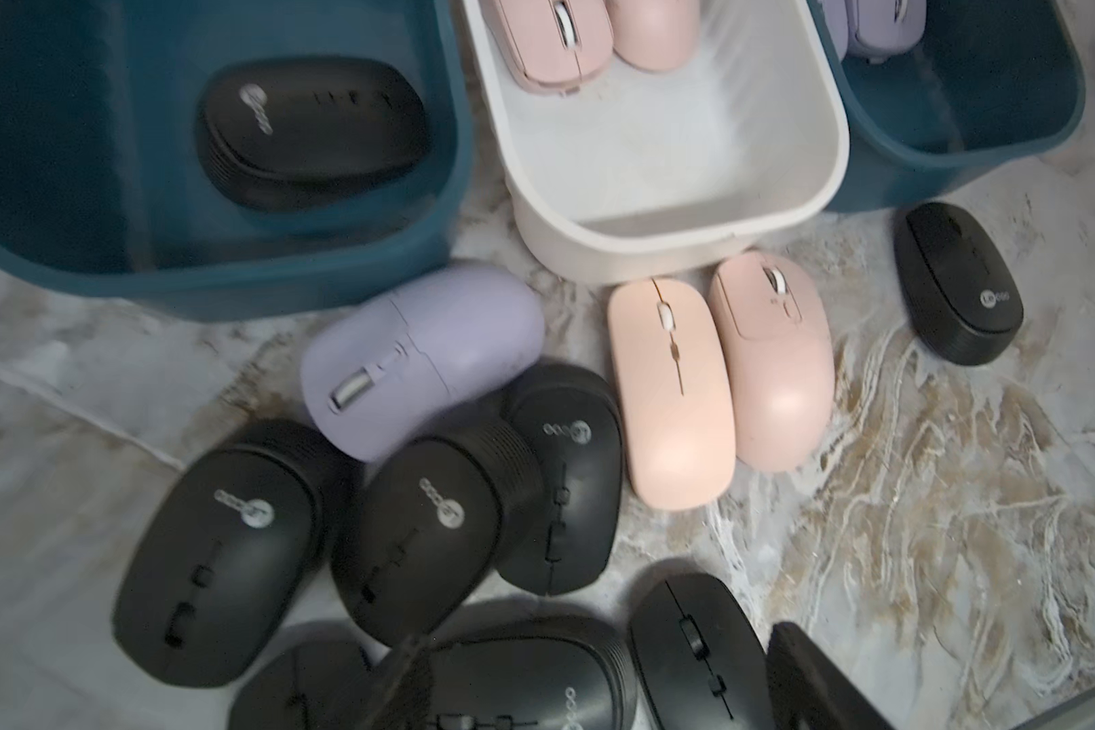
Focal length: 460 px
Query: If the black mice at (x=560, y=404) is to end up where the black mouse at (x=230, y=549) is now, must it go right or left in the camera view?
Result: Left
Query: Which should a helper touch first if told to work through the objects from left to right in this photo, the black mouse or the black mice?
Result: The black mouse
